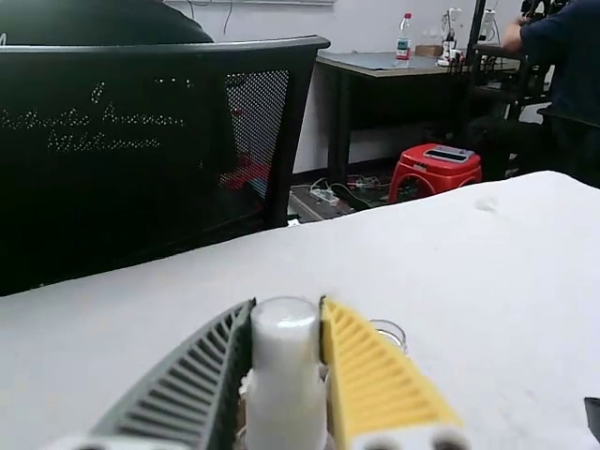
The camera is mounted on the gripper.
Operator: How far is the surface at (415, 138) away from the dark chair at (142, 141), in m? Reply in plain English.
Robot: About 2.05 metres.
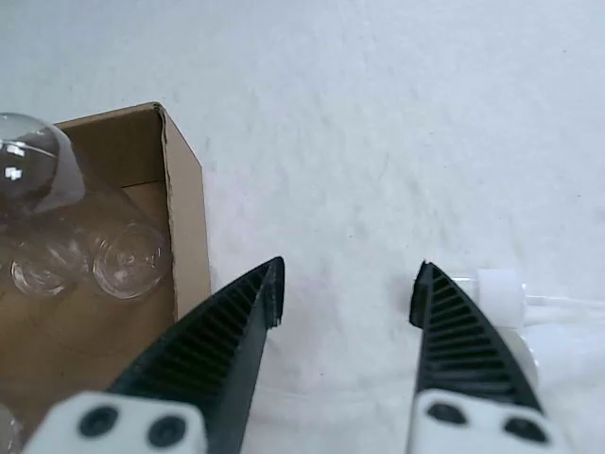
Operator: How far is the surface at (239, 59) away from the box at (184, 204), in m? Reply in plain English.
Robot: About 0.12 metres.
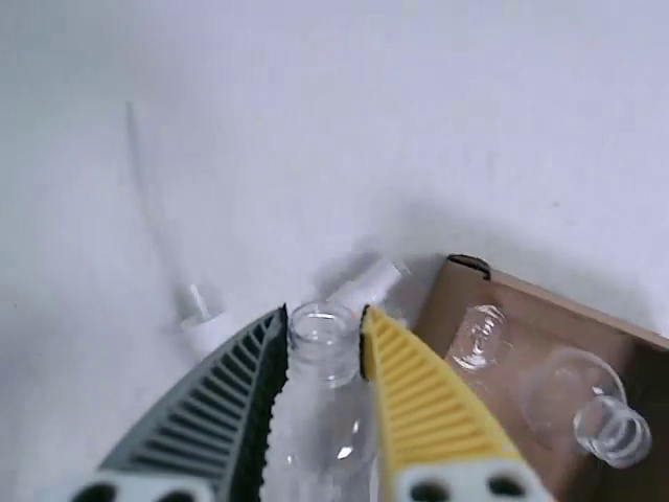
Operator: How far is the surface at (477, 226) away from the surface at (388, 426), in m? Reply in plain English.
Robot: About 0.18 metres.
